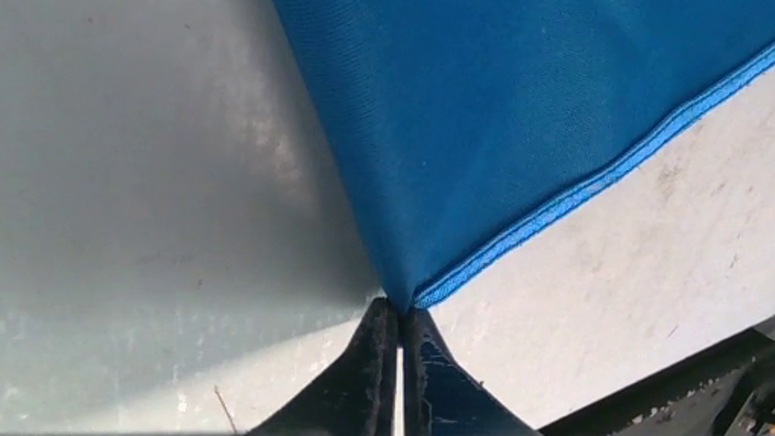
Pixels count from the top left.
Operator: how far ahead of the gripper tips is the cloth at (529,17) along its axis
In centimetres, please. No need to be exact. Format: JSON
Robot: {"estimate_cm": 4}
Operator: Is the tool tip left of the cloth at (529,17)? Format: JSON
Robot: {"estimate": true}
